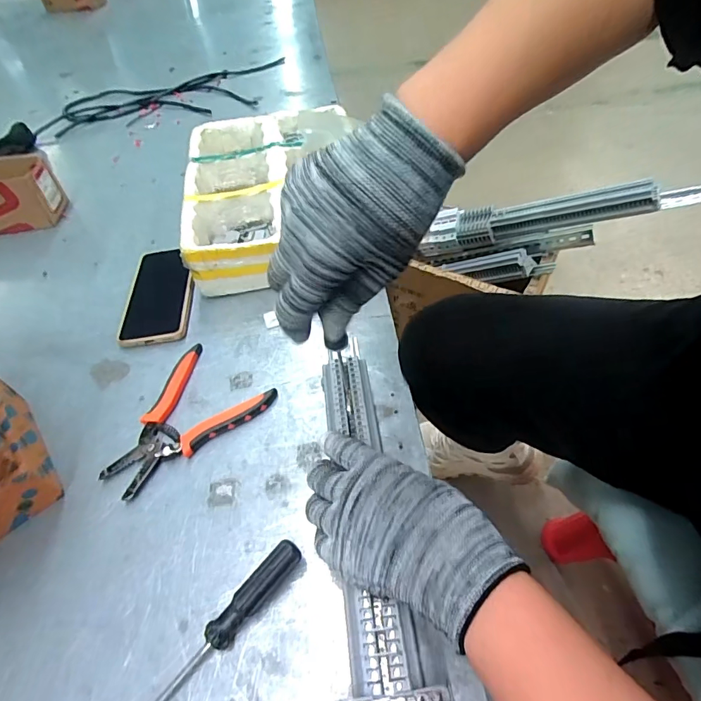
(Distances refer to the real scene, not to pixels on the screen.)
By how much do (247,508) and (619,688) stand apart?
0.906 feet

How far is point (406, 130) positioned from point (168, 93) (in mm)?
990

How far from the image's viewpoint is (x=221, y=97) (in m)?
0.94

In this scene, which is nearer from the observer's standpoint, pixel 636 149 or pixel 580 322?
pixel 580 322

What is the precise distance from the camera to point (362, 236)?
8.98 inches

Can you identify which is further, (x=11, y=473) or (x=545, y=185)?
(x=545, y=185)

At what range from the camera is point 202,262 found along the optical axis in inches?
19.46

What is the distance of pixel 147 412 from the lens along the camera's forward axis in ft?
1.42

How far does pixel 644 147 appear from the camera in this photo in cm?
140.2

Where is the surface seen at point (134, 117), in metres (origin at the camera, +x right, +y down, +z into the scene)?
(-0.465, -0.501, 0.926)

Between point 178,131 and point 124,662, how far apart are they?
2.862ft

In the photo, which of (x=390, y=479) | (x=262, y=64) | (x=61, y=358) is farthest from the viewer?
(x=262, y=64)

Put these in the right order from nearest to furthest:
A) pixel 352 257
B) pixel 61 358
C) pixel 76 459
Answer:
pixel 352 257
pixel 76 459
pixel 61 358

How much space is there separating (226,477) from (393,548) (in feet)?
0.63

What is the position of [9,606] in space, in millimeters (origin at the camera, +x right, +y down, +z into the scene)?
(-265, 199, 334)

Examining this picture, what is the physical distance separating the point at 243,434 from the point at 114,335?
21.8 cm

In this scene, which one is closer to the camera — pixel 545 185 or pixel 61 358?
pixel 61 358

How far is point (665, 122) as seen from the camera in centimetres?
133.7

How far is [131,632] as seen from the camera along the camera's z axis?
32.1cm

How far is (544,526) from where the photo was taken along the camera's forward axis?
726 millimetres

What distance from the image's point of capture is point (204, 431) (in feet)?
1.34

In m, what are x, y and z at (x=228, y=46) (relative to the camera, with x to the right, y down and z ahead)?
(-0.335, -0.835, 1.183)

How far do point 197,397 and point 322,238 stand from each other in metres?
0.28
